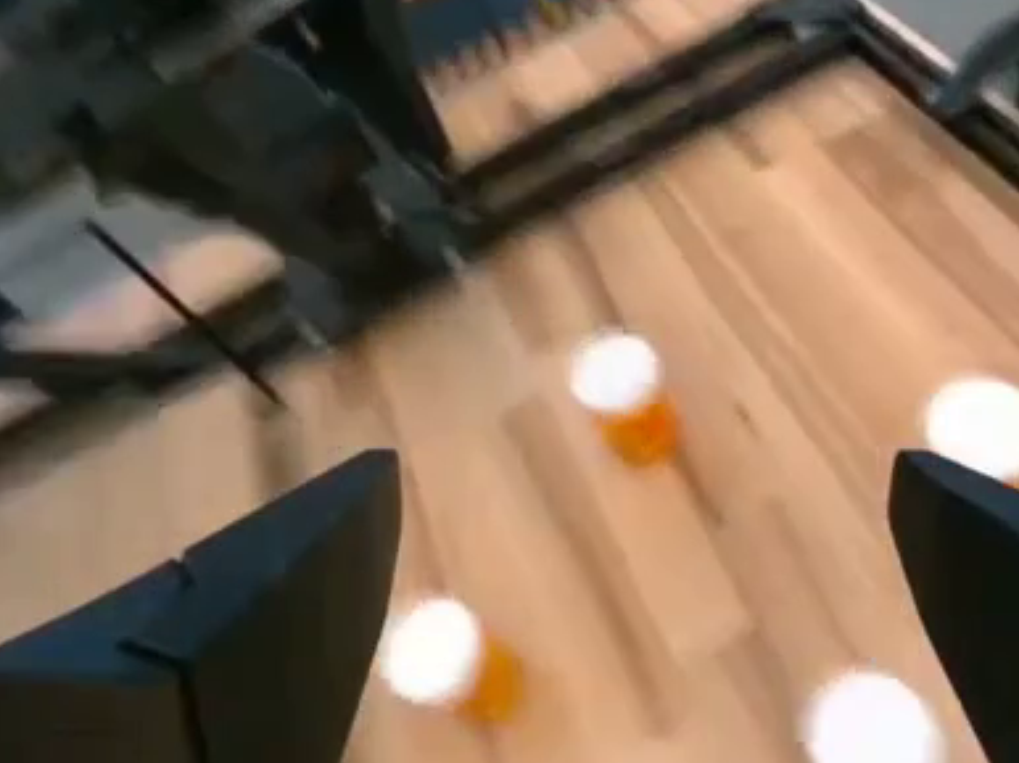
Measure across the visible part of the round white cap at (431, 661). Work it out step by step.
Actual size ≈ 4.3 cm
Edge pixels: (431, 600), (431, 703)
Apparent size = 703 − 600 = 103 px
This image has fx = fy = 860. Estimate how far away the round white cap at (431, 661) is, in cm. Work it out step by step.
Depth = focal length × actual size ÷ apparent size = 860 × 4.3 ÷ 103 = 35.9 cm
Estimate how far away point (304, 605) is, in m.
0.08
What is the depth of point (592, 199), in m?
0.59
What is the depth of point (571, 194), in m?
0.59
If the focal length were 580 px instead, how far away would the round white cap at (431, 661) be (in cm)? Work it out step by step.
Depth = focal length × actual size ÷ apparent size = 580 × 4.3 ÷ 103 = 24.2 cm
